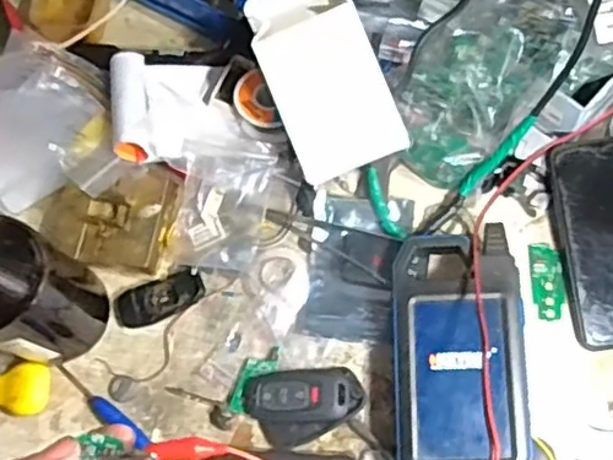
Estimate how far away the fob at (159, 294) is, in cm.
57.4
